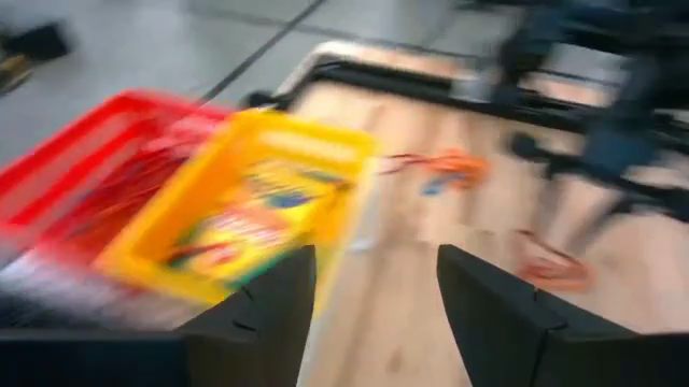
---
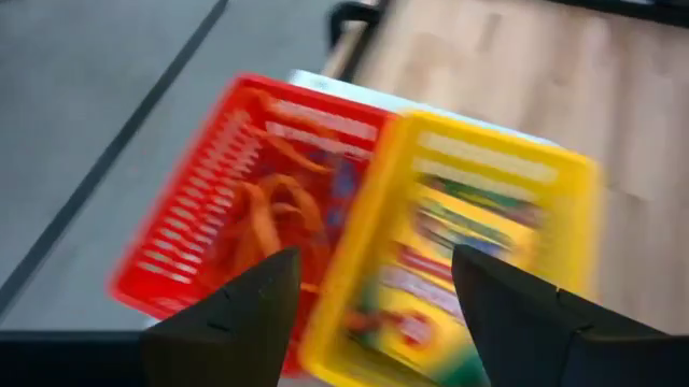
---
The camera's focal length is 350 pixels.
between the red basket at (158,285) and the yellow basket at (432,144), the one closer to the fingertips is the yellow basket.
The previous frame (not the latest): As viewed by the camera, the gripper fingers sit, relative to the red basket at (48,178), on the right.
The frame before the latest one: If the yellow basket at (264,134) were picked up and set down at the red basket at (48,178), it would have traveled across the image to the left.
